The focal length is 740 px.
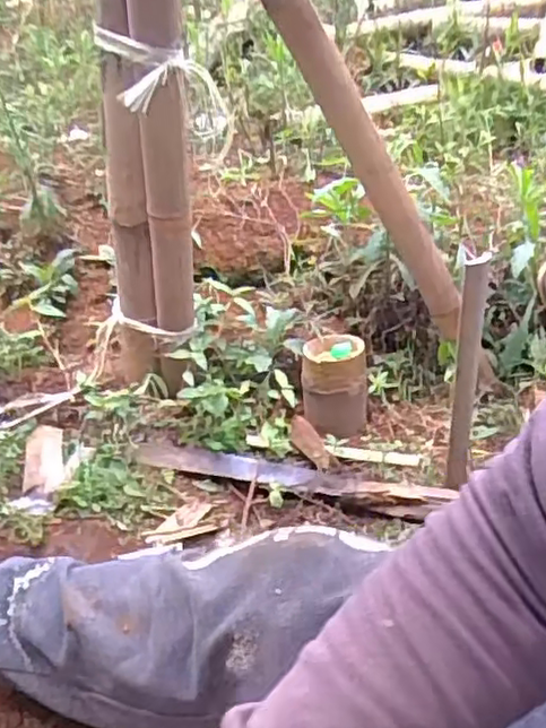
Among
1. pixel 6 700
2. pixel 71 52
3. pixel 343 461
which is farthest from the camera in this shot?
pixel 71 52

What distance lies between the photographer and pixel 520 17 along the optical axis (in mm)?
1805

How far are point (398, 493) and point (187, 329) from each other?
38.1 cm

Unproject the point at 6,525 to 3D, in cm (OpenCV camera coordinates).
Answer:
(-31.4, 19.2, 89.6)

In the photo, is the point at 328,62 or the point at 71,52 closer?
the point at 328,62

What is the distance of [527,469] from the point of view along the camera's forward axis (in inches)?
12.47

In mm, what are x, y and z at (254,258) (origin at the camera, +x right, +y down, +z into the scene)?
(-28, -174, 1231)

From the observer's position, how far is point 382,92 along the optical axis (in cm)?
172.6

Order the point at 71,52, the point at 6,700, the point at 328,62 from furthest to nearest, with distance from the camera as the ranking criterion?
the point at 71,52, the point at 328,62, the point at 6,700

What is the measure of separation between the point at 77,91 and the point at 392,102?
71.6 cm

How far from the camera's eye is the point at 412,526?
87.6 centimetres

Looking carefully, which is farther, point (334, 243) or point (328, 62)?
point (334, 243)

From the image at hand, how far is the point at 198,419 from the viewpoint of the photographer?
1.031 meters

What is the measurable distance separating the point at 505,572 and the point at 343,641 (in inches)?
3.03

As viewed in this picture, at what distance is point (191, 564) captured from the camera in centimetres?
60.8

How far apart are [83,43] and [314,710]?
1635 millimetres

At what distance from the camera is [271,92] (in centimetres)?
162.4

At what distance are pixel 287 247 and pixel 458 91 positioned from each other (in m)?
0.695

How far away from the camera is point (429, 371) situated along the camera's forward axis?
1.075 meters

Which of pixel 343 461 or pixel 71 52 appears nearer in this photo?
pixel 343 461

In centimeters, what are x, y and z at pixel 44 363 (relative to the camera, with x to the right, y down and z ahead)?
(-34.5, 0.1, 115.6)

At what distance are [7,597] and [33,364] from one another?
1.746ft

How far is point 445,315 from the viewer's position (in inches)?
40.55
